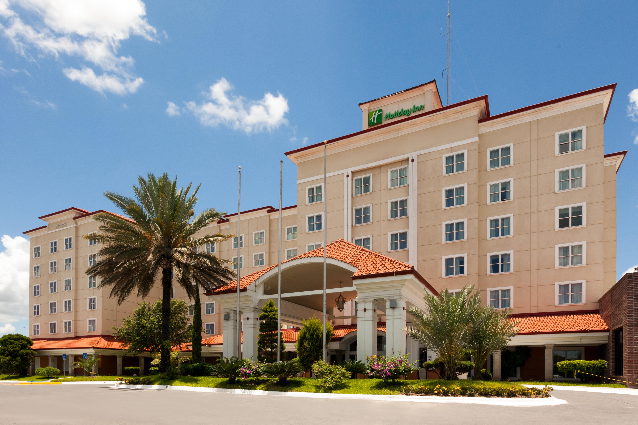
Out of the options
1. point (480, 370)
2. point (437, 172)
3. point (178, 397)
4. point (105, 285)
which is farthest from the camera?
point (105, 285)

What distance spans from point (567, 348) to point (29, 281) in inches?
2413

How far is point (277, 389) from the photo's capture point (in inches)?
848

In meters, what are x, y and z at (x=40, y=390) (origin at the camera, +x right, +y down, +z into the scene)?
(-16.99, 10.88, 29.20)

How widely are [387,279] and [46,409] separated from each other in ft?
49.1

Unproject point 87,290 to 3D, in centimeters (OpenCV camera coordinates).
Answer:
(-2661, 893, 5484)

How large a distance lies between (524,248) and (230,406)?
27495 millimetres

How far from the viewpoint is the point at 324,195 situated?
29172 millimetres

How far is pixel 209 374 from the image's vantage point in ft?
91.4

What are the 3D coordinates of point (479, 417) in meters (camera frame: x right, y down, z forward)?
(4.54, 5.79, 13.49)

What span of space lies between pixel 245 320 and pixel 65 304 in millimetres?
38525

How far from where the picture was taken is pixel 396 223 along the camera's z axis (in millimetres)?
41625

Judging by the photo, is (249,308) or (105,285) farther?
(105,285)

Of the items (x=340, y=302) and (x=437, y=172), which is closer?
(x=340, y=302)

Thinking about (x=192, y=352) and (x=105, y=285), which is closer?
(x=192, y=352)

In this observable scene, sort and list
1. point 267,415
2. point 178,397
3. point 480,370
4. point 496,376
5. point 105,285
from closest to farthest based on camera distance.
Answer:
point 267,415 → point 178,397 → point 480,370 → point 496,376 → point 105,285

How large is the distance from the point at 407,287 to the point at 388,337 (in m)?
2.67

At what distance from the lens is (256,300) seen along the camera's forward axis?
91.0 feet

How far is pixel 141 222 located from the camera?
30328mm

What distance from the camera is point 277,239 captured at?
179 feet

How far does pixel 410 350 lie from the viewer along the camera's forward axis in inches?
1324

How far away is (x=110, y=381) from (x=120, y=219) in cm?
1595

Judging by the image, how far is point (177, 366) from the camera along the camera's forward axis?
3356cm
